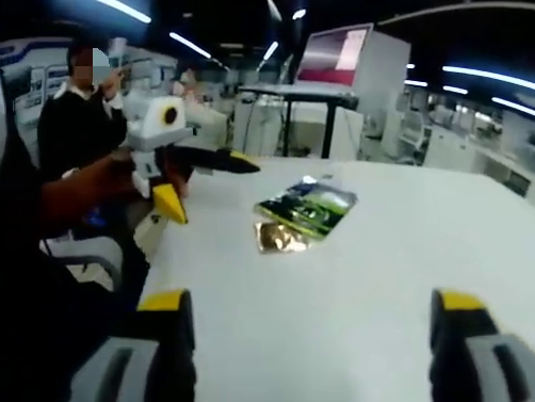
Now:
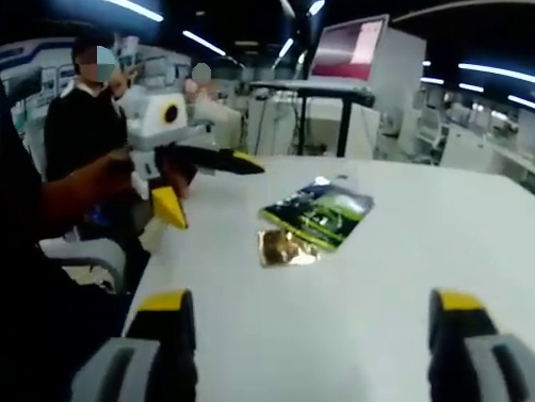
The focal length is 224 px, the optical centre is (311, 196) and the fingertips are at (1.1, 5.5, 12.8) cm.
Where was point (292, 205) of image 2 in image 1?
[283, 201]
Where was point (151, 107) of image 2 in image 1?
[152, 109]
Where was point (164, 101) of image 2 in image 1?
[164, 104]
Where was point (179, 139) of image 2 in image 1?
[177, 140]
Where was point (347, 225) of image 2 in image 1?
[334, 218]
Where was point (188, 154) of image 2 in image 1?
[186, 154]
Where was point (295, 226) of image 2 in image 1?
[287, 219]
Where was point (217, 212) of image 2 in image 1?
[215, 208]
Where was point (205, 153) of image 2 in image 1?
[202, 153]
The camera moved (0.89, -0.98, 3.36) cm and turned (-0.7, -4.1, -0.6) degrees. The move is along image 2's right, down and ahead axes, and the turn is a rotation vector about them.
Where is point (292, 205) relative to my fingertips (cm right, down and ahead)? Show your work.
In image 1: (283, 201)
Lens distortion: small
Corrected for the turn = (283, 201) rotated by (0.7, 4.1, 0.6) degrees = (299, 198)
Disparity in x = 299 - 292 = 7 px, too small to triangulate
Depth ≈ 32.4 cm
Right of the camera = (x - centre x) × depth / focal length = (292 - 311) × 32.4 / 224 = -2.7 cm
Down from the camera = (y - centre y) × depth / focal length = (205 - 196) × 32.4 / 224 = 1.3 cm
From the fingertips = (right, down, depth) - fingertips = (-2.7, 1.3, 32.4) - (1.1, 5.5, 12.8) = (-3.8, -4.2, 19.6) cm
Between the fingers? no
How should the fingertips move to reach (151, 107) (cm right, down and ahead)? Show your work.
In image 1: (152, 109)
Lens distortion: too large to triangulate
Depth ≈ 19.1 cm
Right of the camera ≈ -18.0 cm
Down from the camera ≈ -10.1 cm
From the fingertips = (right, down, depth) - fingertips = (-18.0, -10.1, 19.1) - (1.1, 5.5, 12.8) = (-19.1, -15.6, 6.3) cm
Between the fingers? no
